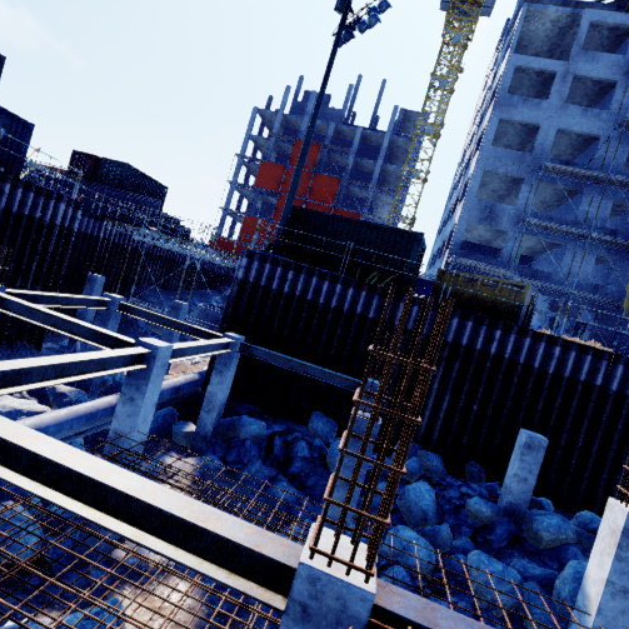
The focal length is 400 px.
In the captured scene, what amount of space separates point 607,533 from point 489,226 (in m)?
25.9

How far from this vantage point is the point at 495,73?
121ft

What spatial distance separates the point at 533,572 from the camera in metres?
10.3

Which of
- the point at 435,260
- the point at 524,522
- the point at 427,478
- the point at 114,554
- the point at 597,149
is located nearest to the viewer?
the point at 114,554

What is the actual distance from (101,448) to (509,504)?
42.8 ft

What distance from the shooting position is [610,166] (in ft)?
88.2

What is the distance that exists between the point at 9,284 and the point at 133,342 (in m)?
10.3

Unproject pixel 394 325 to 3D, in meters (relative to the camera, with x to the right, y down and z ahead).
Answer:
(3.00, 0.40, 15.22)

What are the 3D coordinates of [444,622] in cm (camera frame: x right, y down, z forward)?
(100, 237, 318)

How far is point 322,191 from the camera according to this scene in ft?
178

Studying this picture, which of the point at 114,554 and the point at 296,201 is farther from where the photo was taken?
the point at 296,201

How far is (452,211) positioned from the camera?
37499mm

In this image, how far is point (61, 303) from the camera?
41.0 ft

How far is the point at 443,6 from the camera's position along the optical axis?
4481 cm

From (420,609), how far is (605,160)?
34.6m

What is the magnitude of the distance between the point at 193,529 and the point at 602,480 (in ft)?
50.7

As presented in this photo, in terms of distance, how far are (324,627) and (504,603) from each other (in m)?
8.58

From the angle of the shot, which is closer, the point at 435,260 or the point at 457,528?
the point at 457,528

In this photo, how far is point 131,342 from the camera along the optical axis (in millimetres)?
9049

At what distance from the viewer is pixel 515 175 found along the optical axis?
96.8 feet

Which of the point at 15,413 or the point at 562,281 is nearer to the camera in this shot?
the point at 15,413

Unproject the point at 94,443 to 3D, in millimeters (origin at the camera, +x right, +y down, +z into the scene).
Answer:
(-7481, 4349, 13457)

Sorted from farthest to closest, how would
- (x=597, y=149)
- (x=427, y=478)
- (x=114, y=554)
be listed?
(x=597, y=149) → (x=427, y=478) → (x=114, y=554)
